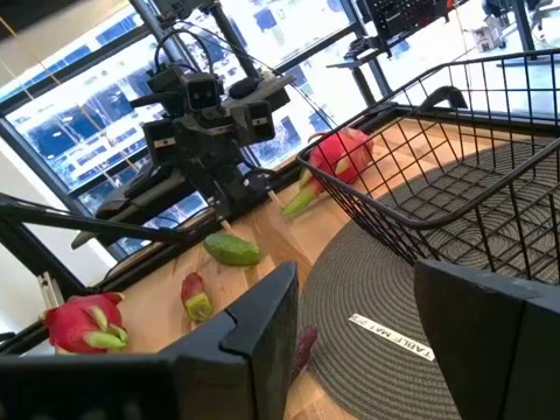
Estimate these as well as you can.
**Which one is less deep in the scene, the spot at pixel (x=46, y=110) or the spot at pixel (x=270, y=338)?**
spot at pixel (x=270, y=338)

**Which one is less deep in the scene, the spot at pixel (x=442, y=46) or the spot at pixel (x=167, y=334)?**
spot at pixel (x=167, y=334)

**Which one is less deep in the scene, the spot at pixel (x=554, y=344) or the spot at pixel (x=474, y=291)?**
spot at pixel (x=554, y=344)

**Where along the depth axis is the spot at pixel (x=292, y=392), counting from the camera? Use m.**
0.32

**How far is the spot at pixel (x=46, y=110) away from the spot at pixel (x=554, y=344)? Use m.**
2.94

